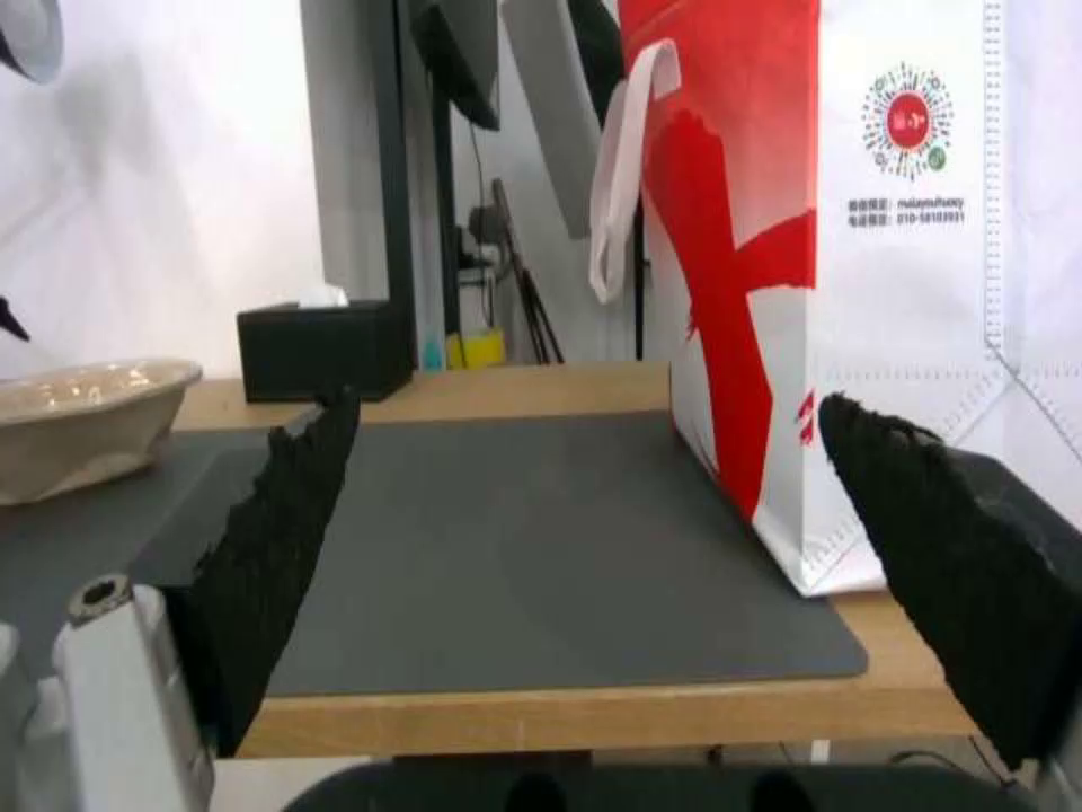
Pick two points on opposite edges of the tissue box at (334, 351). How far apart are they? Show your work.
Actual span ≈ 22.3 cm
Edges: (242, 353), (413, 351)
Apparent span = sqrt((413 - 242)^2 + (353 - 351)^2) = 171 px
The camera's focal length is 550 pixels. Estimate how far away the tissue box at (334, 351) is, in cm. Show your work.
Depth = focal length * actual span / apparent span = 550 * 22.3 / 171 = 71.7 cm
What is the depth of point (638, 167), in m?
0.345
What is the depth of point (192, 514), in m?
0.081
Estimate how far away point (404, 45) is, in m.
1.011
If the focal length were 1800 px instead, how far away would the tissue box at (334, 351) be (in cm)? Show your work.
Depth = focal length * actual span / apparent span = 1800 * 22.3 / 171 = 234.7 cm
